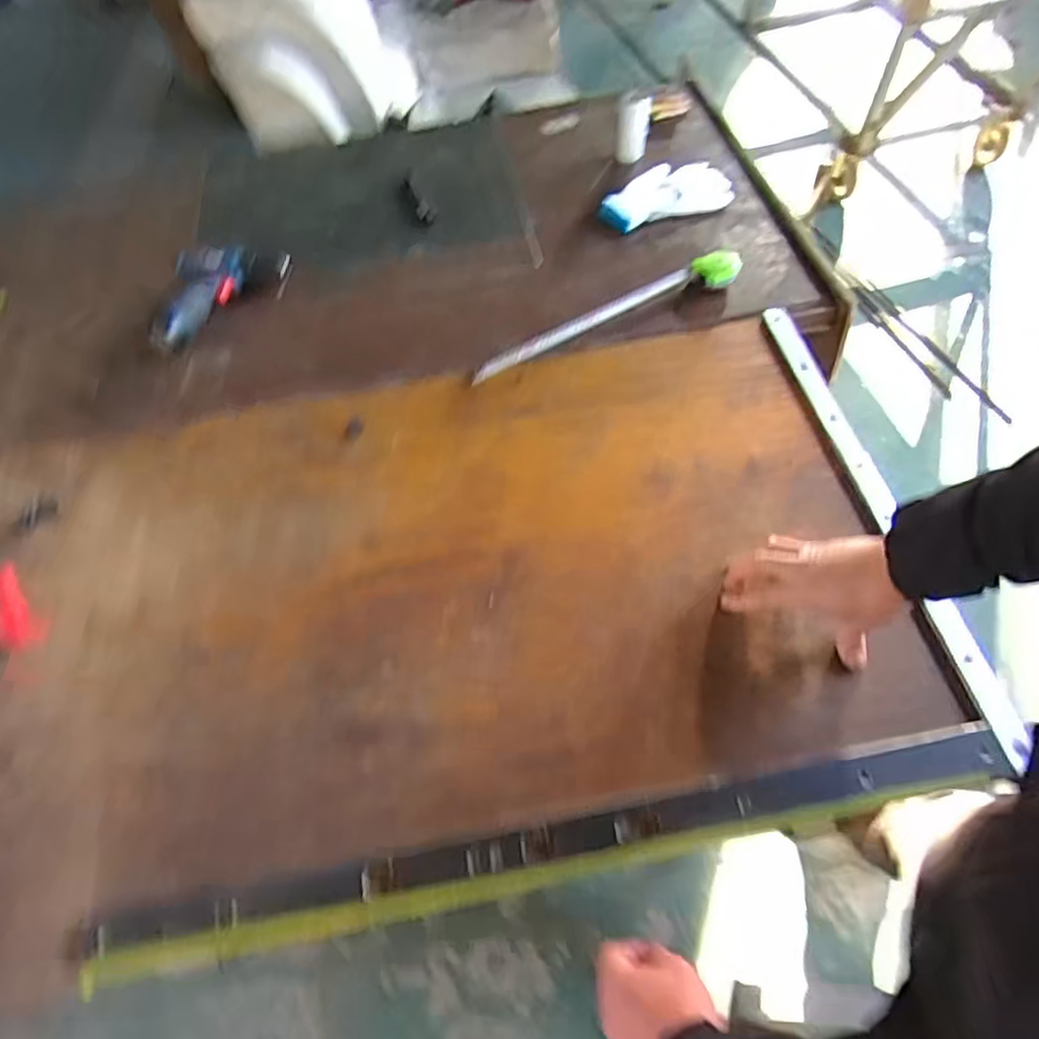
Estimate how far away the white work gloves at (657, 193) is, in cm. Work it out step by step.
Endpoints: (597, 212), (730, 180)
Physical span ≈ 22.8 cm
Span in pixels = √((730 − 597)² + (212 − 180)²) = 137 px
Focal length ≈ 650 px
Distance from the camera = focal length × physical span / span in pixels = 650 × 22.8 / 137 = 108.2 cm
